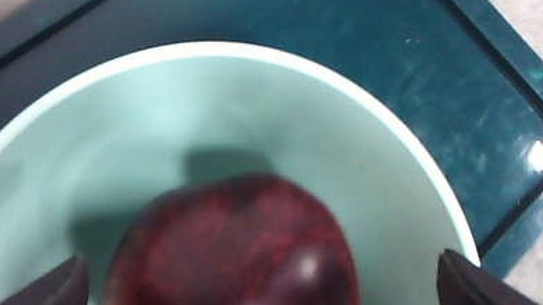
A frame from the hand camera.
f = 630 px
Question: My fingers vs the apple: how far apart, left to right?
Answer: I'd say 0.3 inches left.

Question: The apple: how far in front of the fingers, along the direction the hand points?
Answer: Approximately 0.3 inches.

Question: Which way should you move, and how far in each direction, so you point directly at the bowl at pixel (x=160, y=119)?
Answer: Translate 1.1 inches left and 0.5 inches up.

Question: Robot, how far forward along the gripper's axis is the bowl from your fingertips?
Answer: Roughly 2.1 inches ahead of the tips.

